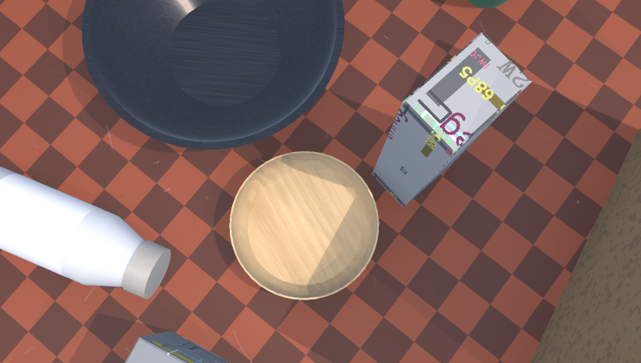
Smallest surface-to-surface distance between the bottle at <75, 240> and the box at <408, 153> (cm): 12.7
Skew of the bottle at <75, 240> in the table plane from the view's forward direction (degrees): 69
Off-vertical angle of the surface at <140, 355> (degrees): 90
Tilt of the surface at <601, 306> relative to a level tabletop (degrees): 90
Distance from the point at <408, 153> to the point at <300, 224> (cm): 10.4
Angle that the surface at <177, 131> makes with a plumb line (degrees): 32
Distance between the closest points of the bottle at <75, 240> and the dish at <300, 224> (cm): 3.5
